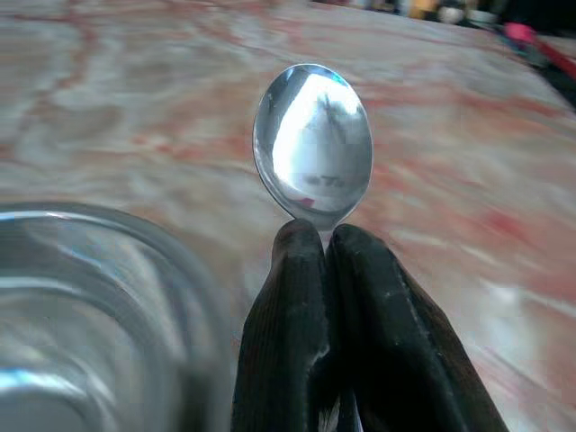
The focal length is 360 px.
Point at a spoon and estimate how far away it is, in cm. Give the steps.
Pixel: (313, 143)
Edges: (264, 95), (363, 194)
Span in pixels = √((363 − 264)² + (194 − 95)²) = 140 px
Real span ≈ 4.8 cm
Distance from the camera = focal length × real span / span in pixels = 360 × 4.8 / 140 = 12.3 cm
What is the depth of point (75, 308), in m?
0.142
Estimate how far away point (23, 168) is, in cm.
23.9
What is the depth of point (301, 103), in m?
0.123
